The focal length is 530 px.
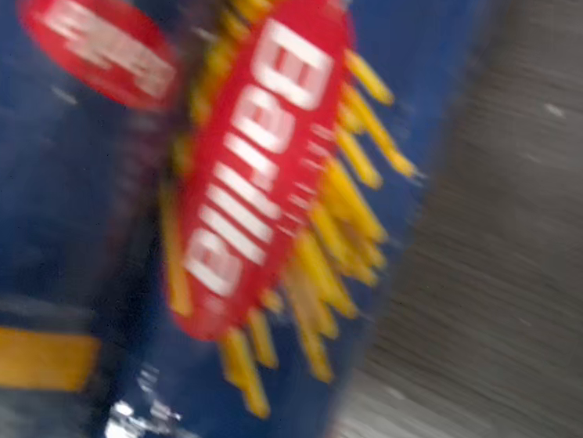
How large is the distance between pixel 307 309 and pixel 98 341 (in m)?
0.05

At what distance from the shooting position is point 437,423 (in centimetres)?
18.1

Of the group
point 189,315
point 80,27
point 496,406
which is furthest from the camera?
point 496,406

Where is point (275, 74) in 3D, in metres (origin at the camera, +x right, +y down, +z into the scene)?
(-0.005, -0.032, 0.127)

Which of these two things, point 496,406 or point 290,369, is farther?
point 496,406

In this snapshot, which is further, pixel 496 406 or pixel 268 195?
pixel 496 406

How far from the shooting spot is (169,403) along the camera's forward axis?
0.409 ft

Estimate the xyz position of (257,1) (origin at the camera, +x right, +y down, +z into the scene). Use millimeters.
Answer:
(-9, -49, 129)

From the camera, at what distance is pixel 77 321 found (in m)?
0.10

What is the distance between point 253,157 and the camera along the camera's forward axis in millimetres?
127

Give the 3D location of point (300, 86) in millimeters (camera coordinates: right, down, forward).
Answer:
(1, -29, 127)

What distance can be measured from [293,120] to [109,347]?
0.219 ft

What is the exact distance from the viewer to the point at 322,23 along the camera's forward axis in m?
0.13

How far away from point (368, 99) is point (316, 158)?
17 millimetres

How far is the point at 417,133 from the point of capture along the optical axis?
0.434 feet

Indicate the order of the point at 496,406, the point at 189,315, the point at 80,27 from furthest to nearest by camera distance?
the point at 496,406 → the point at 189,315 → the point at 80,27

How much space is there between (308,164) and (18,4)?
2.81 inches

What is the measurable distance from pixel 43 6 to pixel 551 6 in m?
0.16

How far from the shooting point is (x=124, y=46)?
0.298 ft

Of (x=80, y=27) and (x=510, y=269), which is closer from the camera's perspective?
(x=80, y=27)

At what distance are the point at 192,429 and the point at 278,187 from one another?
58mm

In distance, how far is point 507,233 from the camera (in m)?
0.18

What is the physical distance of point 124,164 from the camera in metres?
0.10
